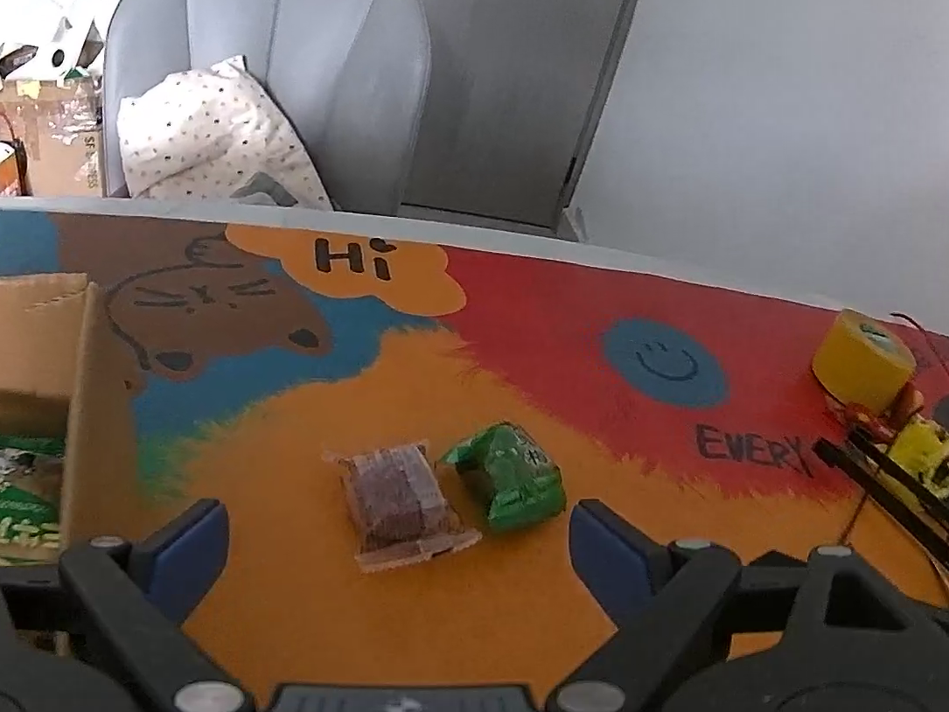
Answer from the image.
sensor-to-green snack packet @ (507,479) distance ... 27.2 cm
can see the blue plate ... Nope
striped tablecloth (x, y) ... No striped tablecloth in view
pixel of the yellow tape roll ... (861,361)
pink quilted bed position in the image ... No pink quilted bed in this image
